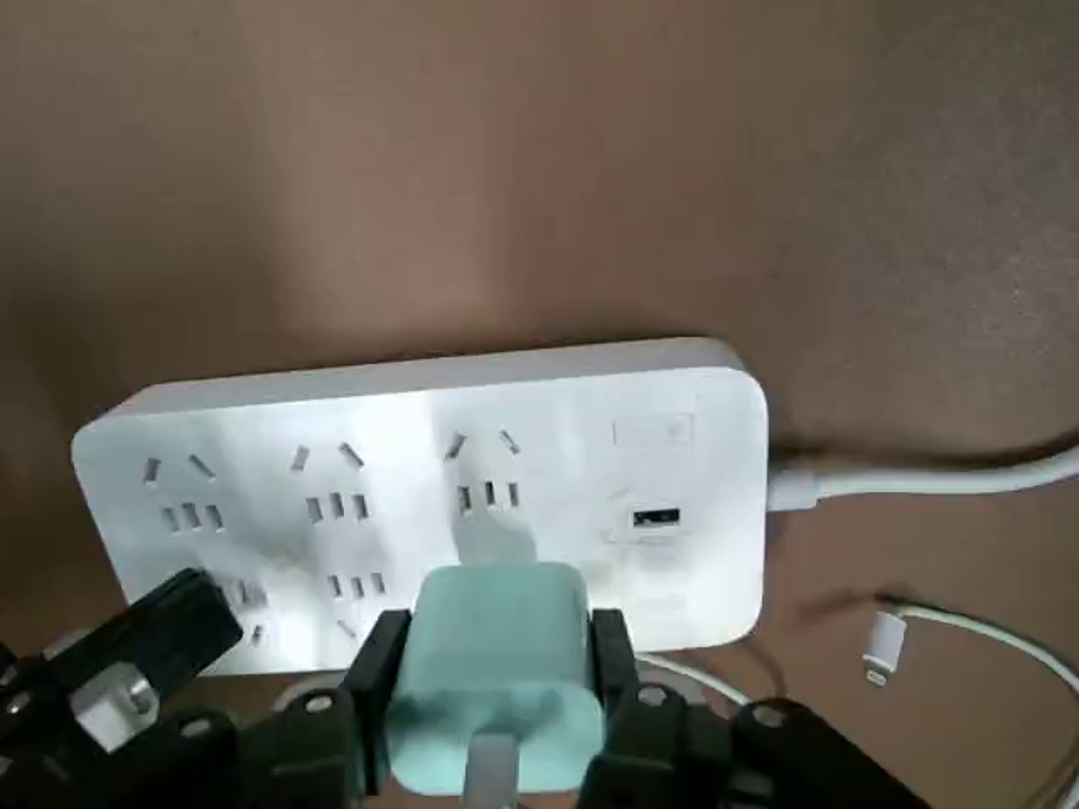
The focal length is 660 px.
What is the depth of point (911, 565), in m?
0.214
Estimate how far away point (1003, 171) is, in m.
0.169
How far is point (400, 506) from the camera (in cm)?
17.3
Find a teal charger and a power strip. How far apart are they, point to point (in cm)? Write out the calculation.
Teal charger: at (496, 661), depth ≈ 12.7 cm
Power strip: at (321, 489), depth ≈ 17.2 cm
Gap in the image plane ≈ 5.7 cm
Depth gap = 17.2 − 12.7 = 4.5 cm
Distance = √(gap in the image plane² + depth gap²) = √(5.7² + 4.5²) = 7.3 cm
